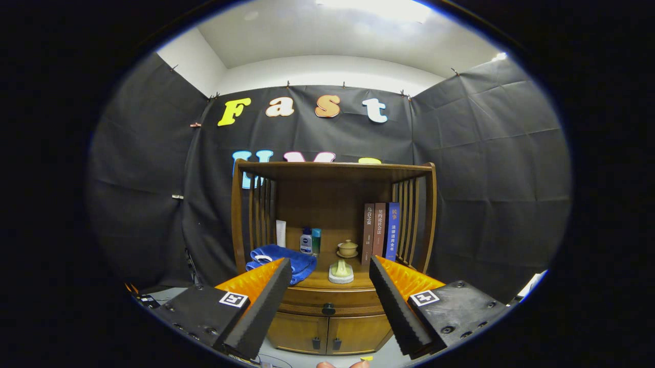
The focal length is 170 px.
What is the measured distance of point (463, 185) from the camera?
79.7 centimetres

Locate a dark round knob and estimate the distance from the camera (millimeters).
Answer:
(328, 309), 375 millimeters

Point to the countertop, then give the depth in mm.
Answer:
[322, 280], 445 mm

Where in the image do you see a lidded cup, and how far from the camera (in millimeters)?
[347, 249], 645 millimeters

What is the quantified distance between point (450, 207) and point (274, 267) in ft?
3.62

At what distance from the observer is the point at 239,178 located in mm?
440

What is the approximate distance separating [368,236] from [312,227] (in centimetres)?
28.3

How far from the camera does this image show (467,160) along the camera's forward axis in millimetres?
776

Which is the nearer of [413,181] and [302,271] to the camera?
[302,271]

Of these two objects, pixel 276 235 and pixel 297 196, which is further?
pixel 297 196

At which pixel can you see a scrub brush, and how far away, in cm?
[341, 271], 44.5 cm

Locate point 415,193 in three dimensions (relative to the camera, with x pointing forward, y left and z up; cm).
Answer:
(53.4, -29.3, -1.1)

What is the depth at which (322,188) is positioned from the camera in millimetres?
770

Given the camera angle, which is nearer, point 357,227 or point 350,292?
point 350,292

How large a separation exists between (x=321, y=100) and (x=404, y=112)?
29.94 inches

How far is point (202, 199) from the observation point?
102.8cm

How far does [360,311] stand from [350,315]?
0.04m

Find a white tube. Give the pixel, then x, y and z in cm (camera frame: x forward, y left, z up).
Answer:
[281,233], at (67.2, 21.4, -21.1)

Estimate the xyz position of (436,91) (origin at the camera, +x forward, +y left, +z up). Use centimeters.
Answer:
(101.6, -94.6, 103.2)

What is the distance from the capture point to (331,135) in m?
1.20

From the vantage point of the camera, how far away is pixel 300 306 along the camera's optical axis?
15.53 inches

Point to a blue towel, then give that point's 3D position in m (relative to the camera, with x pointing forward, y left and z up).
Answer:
(302,263), at (0.470, 0.090, -0.261)

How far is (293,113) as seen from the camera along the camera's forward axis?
3.899ft
